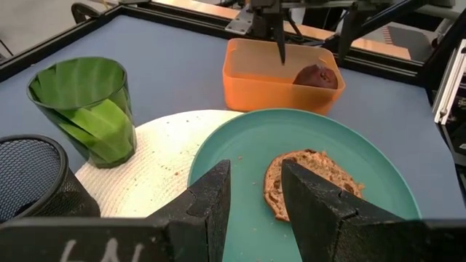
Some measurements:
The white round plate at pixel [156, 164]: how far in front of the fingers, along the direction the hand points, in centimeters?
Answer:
18.5 cm
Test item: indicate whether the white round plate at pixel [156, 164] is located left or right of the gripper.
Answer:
left
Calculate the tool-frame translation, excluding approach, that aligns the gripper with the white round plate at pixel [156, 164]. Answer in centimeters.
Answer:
11.5 cm left, then 9.1 cm down
